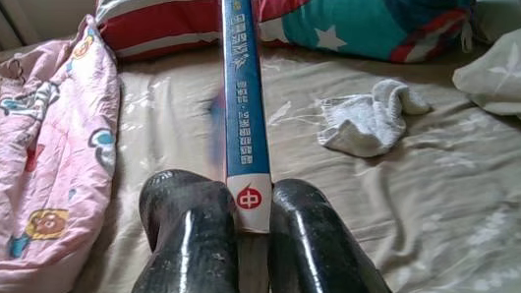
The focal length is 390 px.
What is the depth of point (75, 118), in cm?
79.7
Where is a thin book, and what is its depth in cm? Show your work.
Location: (242, 94)
Opposite edges: (224, 101), (261, 98)
Apparent span = sqrt((261 - 224)^2 + (101 - 98)^2) = 37 px
Actual span ≈ 1.0 cm
Depth = focal length * actual span / apparent span = 390 * 1.0 / 37 = 10.5 cm
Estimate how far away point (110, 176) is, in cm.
63.3
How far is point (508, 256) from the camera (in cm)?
43.1
